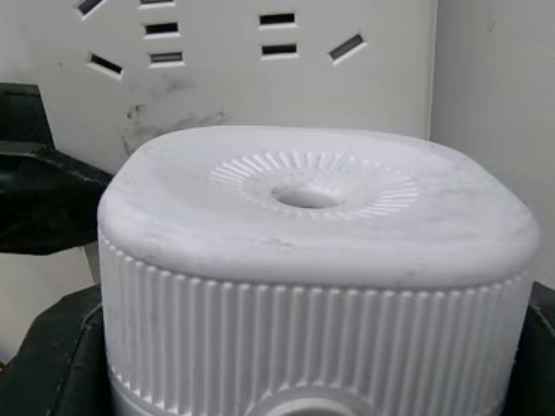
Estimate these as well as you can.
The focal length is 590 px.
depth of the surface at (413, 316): 0.064 m
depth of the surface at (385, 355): 0.065 m
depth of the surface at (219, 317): 0.063 m
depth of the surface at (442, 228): 0.070 m
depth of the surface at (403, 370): 0.066 m
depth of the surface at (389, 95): 0.125 m
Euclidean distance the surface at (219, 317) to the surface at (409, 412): 0.025 m
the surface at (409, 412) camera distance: 0.068 m
